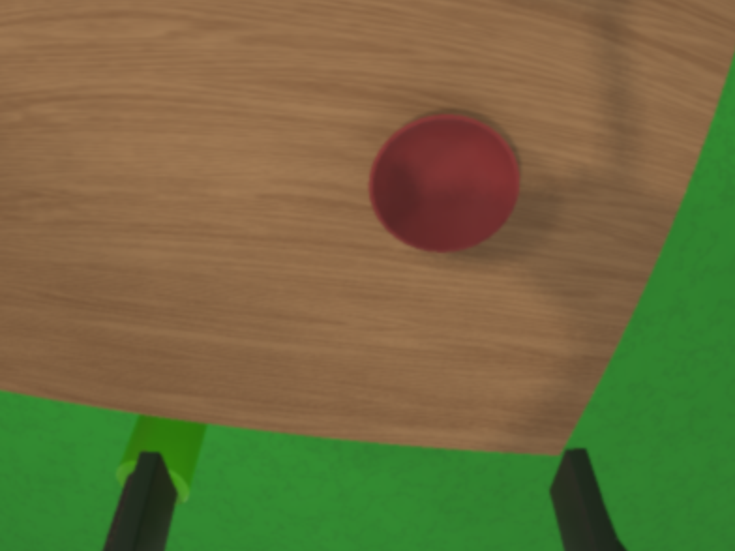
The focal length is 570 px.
pixel [349, 328] distance from the bowl seen at [443, 182]:
6.1 inches
the bowl seen at [443, 182] depth:
16.0 inches
pixel [435, 377] observed depth:
20.3 inches
pixel [349, 328] depth estimate:
19.1 inches
deeper object, pixel [173, 79] vs pixel [372, 533]:
pixel [372, 533]
pixel [379, 203] depth estimate:
15.6 inches
pixel [711, 473] camera depth:
75.1 inches
